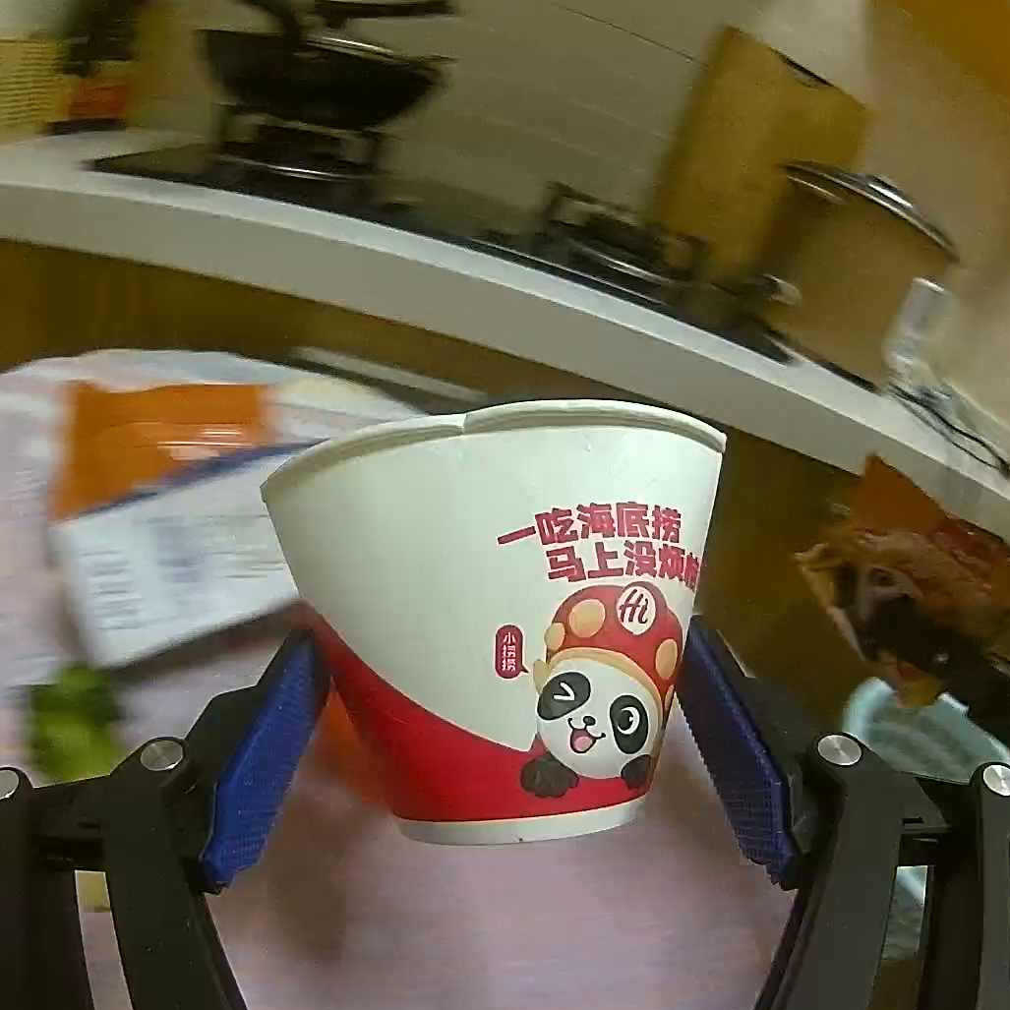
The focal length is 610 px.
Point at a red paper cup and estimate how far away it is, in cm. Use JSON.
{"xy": [495, 574], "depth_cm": 9.1}
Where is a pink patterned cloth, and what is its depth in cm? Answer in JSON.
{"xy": [561, 974], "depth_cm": 16.2}
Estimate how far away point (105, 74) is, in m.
0.604
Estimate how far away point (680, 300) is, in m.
0.587
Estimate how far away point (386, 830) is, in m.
0.194
